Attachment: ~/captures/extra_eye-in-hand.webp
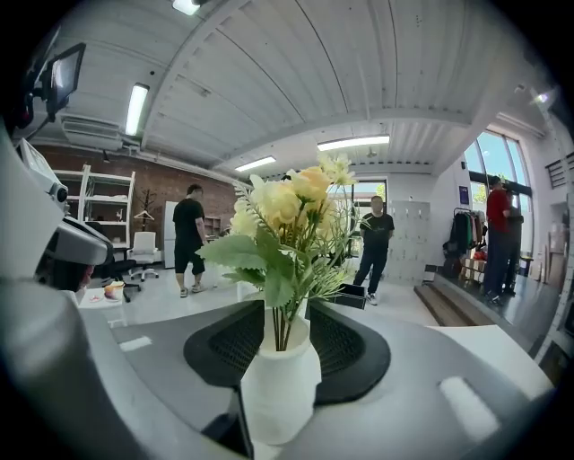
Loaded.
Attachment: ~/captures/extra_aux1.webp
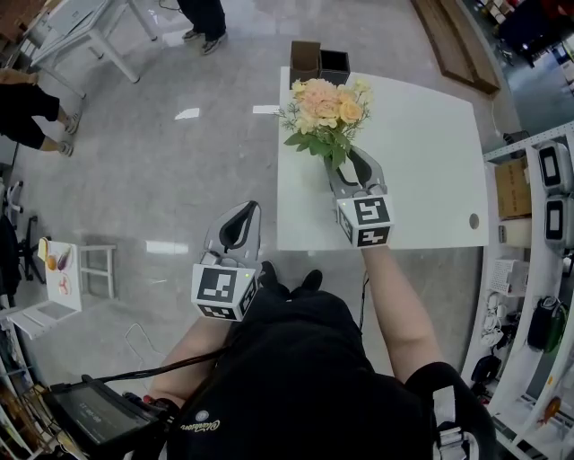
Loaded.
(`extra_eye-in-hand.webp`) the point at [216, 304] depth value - 1.6 metres
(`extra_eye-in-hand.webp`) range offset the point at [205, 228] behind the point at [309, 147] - 1.0 metres
